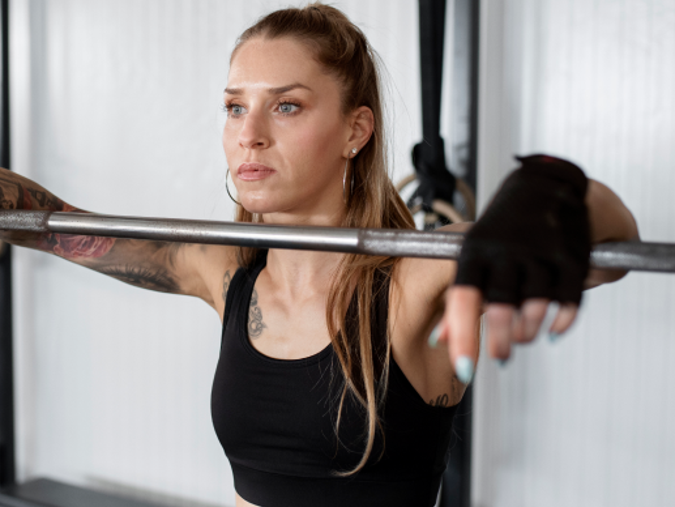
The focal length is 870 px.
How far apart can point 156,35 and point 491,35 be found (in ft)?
3.73

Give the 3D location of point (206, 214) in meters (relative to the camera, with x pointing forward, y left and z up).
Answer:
(2.77, 0.42, 0.12)

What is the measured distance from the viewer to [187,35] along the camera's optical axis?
2.80 meters

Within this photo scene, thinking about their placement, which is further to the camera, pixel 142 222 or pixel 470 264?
pixel 142 222

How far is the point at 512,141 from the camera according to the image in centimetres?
238

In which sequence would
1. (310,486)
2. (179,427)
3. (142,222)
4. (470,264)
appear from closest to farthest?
(470,264) < (142,222) < (310,486) < (179,427)

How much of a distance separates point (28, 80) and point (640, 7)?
6.85 ft

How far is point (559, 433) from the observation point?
7.85 feet

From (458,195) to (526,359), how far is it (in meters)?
0.49

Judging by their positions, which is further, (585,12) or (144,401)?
(144,401)

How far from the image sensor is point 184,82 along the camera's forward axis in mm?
2809

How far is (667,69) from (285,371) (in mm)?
1408

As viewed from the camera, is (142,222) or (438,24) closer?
(142,222)

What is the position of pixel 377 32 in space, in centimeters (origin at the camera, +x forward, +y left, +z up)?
(249, -11, 63)

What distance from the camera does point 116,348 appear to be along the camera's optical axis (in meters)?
3.02

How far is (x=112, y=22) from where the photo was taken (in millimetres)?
2929

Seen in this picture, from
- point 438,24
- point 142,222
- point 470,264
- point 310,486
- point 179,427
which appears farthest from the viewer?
point 179,427

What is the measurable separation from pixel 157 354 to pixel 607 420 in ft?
4.75

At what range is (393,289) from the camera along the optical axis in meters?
1.27

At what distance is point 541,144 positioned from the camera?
2359mm

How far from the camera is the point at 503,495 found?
2473 millimetres

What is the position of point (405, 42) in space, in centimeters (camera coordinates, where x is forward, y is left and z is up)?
(247, -19, 59)

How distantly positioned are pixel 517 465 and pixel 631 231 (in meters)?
1.63
